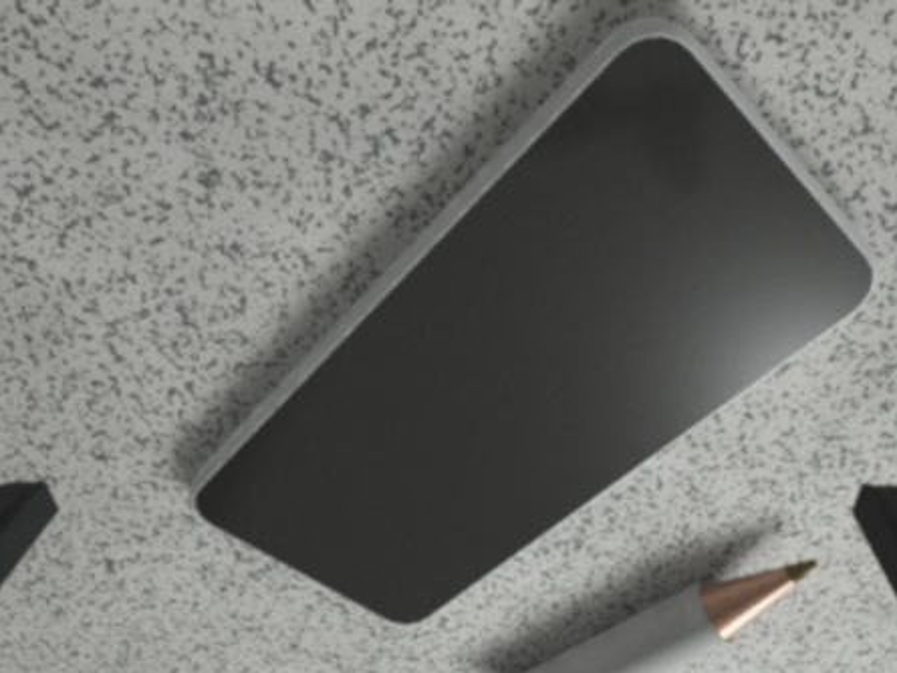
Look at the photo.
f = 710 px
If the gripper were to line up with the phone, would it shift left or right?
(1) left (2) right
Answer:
2
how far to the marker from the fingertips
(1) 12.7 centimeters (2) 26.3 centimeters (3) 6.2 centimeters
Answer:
1
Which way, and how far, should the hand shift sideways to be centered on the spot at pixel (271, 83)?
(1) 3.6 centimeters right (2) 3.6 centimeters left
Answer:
2
